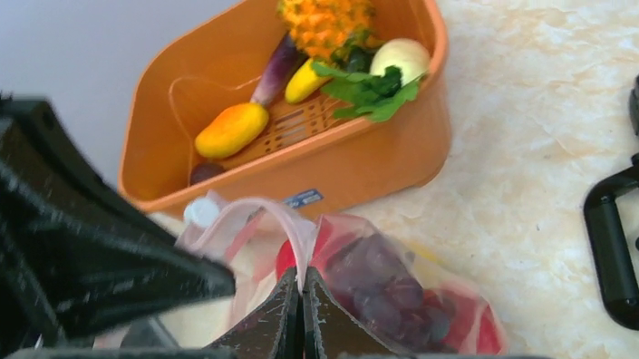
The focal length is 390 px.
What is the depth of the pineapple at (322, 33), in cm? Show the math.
Real size ≈ 9.1 cm
Endpoints: (289, 33), (372, 33)
Size in pixels = 372 − 289 = 83 px
Depth = focal length × real size / size in pixels = 390 × 9.1 / 83 = 42.8 cm
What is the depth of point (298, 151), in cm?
35.0
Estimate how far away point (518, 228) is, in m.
0.40
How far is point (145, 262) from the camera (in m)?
0.18
